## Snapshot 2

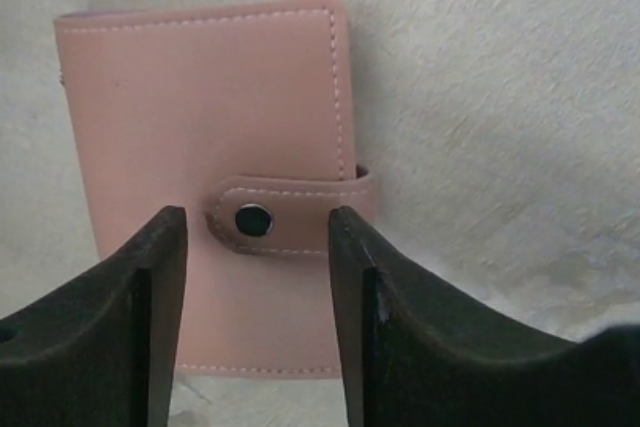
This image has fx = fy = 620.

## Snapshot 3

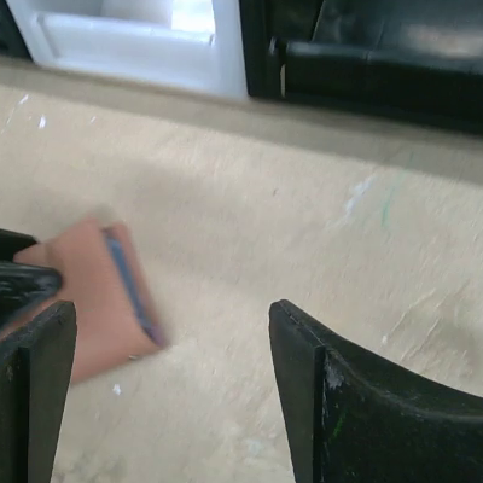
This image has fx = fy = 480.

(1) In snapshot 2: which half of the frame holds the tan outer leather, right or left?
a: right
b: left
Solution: b
